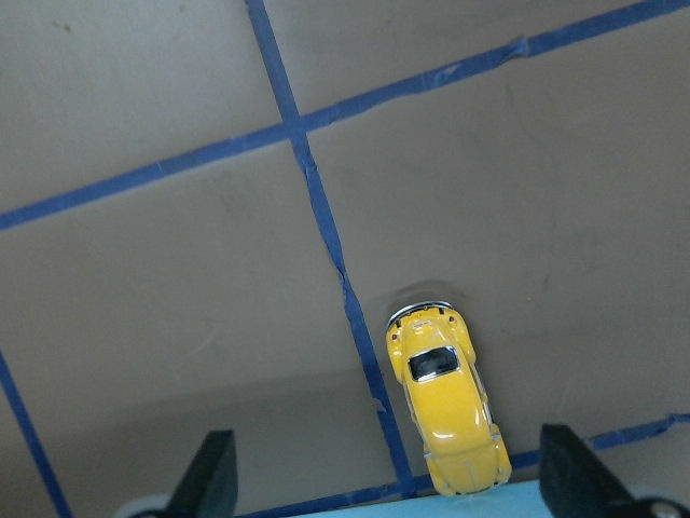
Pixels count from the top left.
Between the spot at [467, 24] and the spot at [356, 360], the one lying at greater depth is the spot at [356, 360].
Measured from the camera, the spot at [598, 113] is 27.2 cm away.
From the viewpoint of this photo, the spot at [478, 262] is 29.4 cm away.
